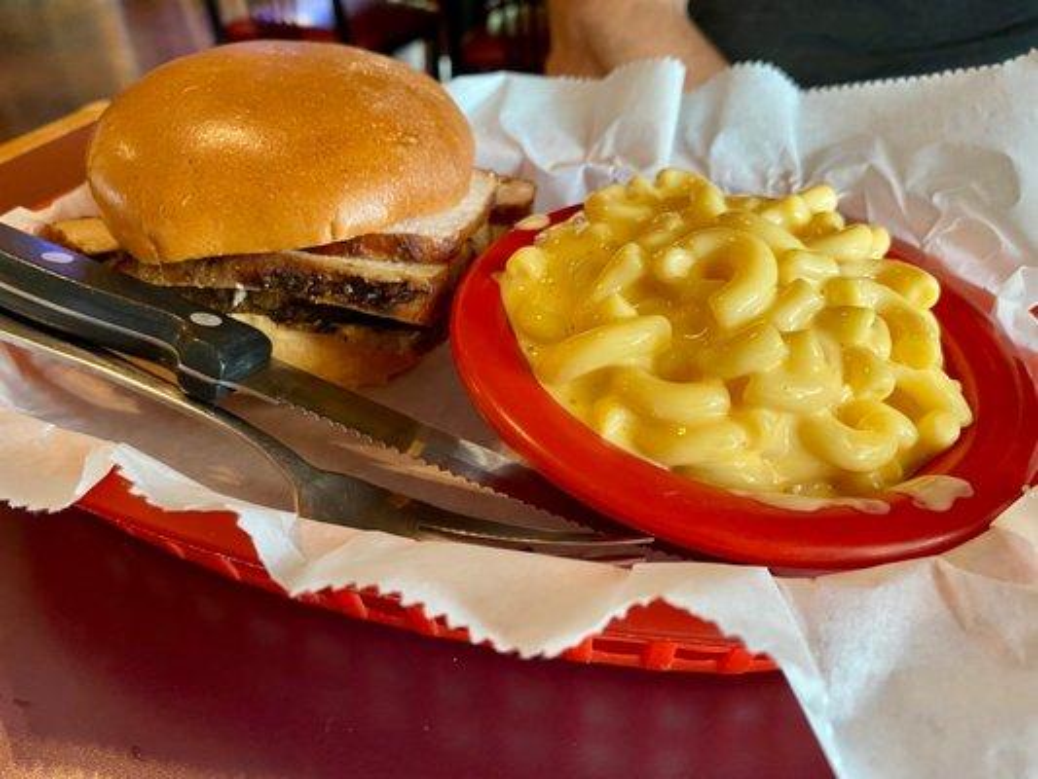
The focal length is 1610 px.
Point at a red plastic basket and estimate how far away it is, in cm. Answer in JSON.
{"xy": [242, 565], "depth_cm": 38.6}
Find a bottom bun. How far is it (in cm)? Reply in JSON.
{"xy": [345, 351], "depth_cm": 46.7}
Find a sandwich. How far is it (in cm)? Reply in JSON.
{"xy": [296, 197], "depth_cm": 44.1}
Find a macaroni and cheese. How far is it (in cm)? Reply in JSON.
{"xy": [739, 337], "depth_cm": 39.8}
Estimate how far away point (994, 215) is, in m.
0.525
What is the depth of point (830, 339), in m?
0.404
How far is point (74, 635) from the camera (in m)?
0.389
